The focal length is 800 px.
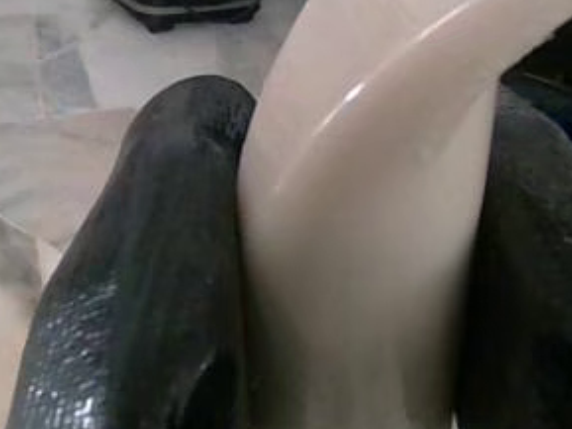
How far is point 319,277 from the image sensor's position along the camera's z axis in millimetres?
67

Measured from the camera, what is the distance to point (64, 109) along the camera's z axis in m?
1.233

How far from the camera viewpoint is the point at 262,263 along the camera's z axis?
0.069 meters

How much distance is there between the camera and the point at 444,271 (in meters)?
0.068

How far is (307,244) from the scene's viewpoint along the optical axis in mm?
65

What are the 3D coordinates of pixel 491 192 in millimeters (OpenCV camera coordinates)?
(17, -2, 70)

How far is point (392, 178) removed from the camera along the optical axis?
0.202 feet

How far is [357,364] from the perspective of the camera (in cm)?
7.3

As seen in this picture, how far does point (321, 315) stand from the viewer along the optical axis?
0.228 ft

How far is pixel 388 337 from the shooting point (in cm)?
7.1
